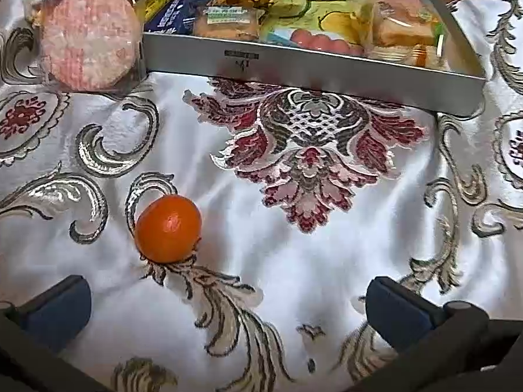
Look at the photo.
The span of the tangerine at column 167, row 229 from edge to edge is 0.03 meters.
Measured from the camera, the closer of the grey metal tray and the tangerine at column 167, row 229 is the tangerine.
